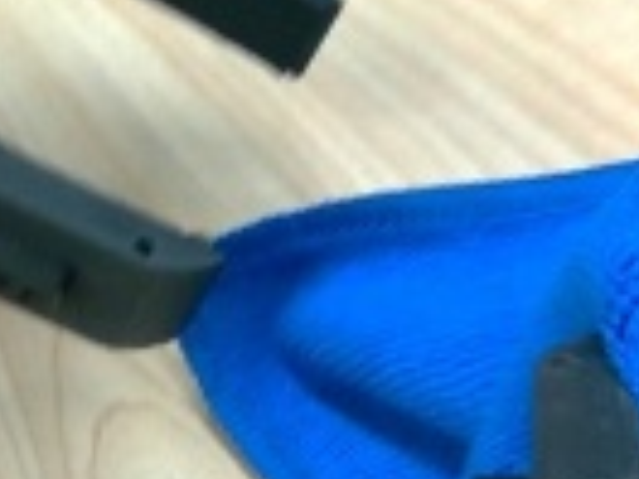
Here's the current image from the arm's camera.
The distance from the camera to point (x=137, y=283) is 0.162 m.
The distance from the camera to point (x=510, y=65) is 0.260 m.
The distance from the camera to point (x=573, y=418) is 0.086 m.
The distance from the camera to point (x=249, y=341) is 0.203 m.
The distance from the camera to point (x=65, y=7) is 0.329 m.
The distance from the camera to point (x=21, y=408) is 0.220 m.
